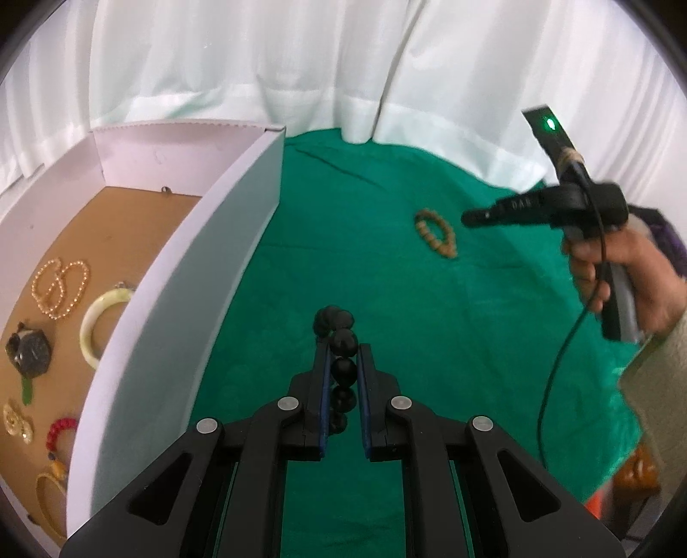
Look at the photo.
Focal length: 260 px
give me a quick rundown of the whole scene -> A table covered in green cloth sits in front of white curtains, with a dark beaded bracelet near the black gripper jaws and a tan one further back. An open white box on the left has a brown bottom and holds several pieces of jewelry plus a watch. On the right, a person's hand grips a black handheld device with a green light and a cable.
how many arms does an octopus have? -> An octopus has eight arms.
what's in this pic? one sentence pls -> A gripper's view of a green-covered table with two beaded bracelets on it, an open white box holding jewelry and a watch on the left, and a hand holding a black device on the right.
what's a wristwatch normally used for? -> It's worn on the wrist to tell the time.
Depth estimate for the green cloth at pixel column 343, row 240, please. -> 11.1 inches
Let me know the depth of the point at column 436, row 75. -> 14.5 inches
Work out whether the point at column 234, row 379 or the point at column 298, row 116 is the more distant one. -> the point at column 298, row 116
